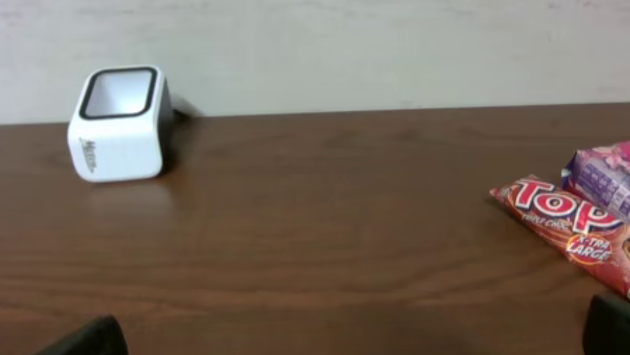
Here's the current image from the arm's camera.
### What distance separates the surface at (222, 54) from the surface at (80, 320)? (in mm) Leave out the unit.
366

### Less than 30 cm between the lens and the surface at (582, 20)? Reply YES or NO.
NO.

